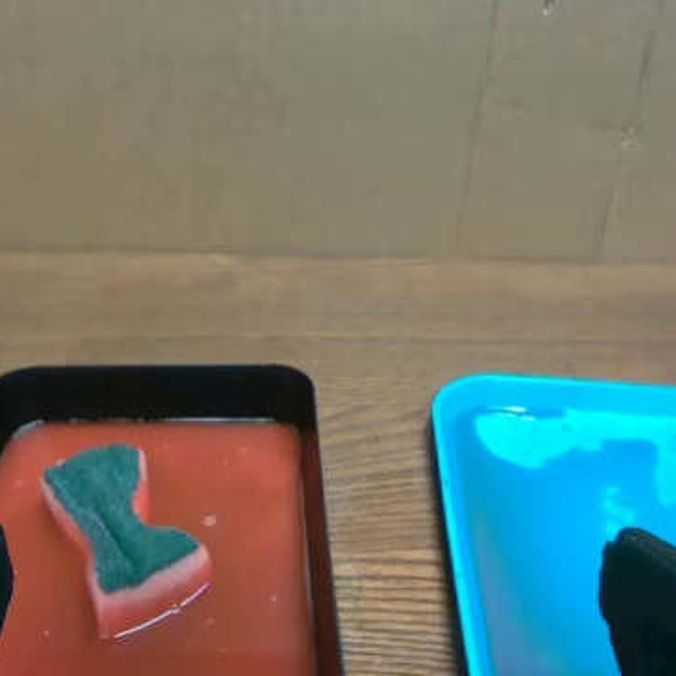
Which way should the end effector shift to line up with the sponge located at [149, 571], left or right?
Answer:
Left.
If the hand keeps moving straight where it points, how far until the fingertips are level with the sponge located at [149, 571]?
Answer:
0.114 meters.
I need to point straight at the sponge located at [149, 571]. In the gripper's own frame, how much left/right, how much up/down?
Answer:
Left 0.065 meters / down 0.126 meters.
